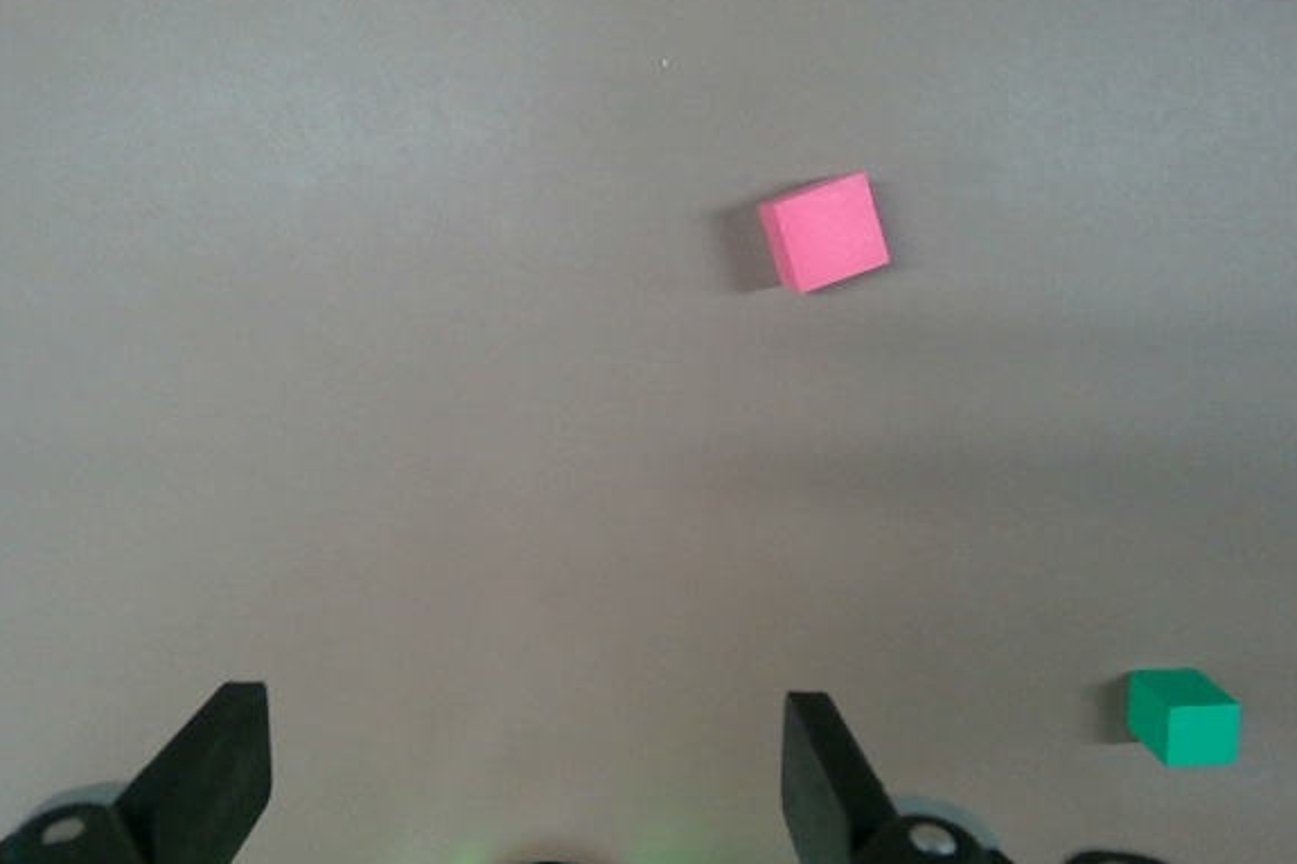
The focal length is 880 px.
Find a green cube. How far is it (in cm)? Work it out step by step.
Position in the image: (1185, 716)
Edge pixels: (1184, 668), (1184, 765)
Apparent size = 765 − 668 = 97 px
True size ≈ 7.2 cm
Depth = focal length × true size ÷ apparent size = 880 × 7.2 ÷ 97 = 65.3 cm
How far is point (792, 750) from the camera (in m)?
0.147
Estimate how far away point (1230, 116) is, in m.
0.577
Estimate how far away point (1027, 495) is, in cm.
64.1
